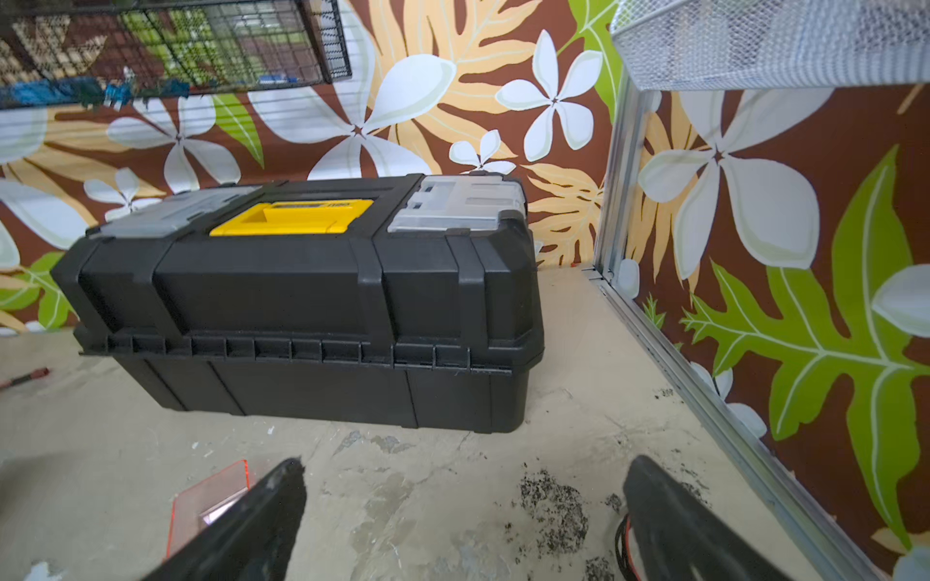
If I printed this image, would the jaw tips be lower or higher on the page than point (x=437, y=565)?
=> Higher
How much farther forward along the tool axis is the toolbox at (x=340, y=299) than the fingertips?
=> ~0.147m
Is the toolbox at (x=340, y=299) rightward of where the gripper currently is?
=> No
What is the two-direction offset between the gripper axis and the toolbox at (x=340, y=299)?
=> 0.091m left, 0.025m down
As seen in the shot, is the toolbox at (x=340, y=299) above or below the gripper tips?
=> Above
